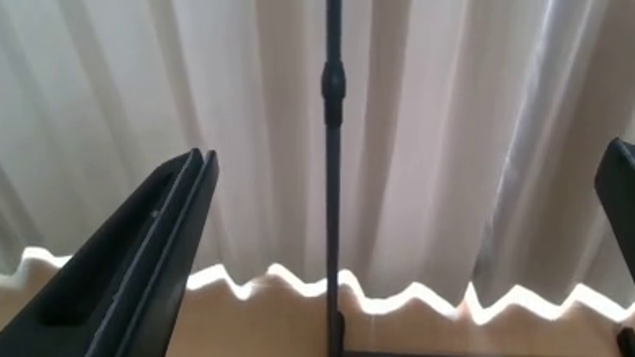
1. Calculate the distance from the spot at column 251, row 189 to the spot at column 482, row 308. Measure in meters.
0.70 m.
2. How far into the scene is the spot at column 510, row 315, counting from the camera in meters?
1.40 m.
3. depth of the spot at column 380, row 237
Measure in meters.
1.25 m.
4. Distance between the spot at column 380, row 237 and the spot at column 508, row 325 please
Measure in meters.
0.46 m.
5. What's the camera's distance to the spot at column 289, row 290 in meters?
1.49 m.
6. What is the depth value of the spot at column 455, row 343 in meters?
1.34 m.
